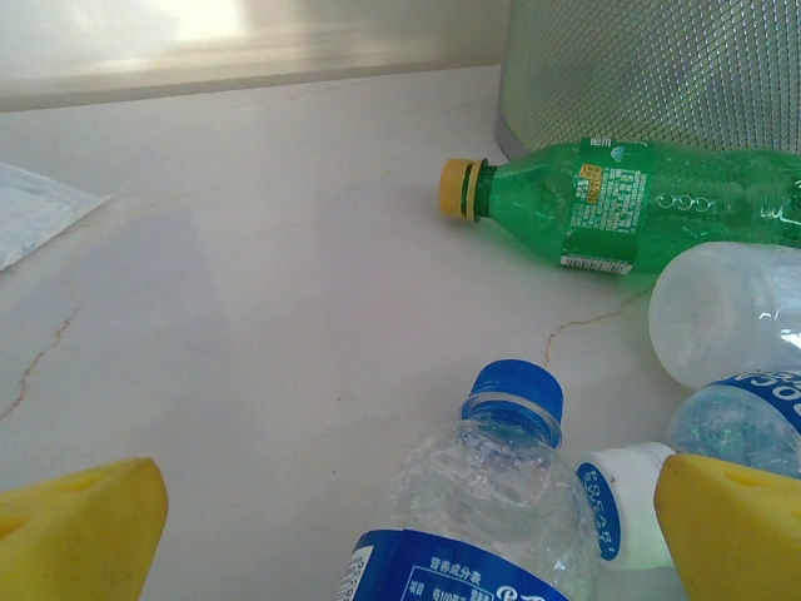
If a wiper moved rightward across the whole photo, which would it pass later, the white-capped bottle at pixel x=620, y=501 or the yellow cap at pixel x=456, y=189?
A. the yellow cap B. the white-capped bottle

B

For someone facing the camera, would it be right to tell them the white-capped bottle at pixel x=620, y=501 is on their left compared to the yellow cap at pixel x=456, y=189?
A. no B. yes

B

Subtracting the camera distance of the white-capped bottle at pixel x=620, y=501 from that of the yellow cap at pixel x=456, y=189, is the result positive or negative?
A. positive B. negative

A

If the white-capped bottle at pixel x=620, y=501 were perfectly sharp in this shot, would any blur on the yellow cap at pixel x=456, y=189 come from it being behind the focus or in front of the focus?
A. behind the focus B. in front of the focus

A

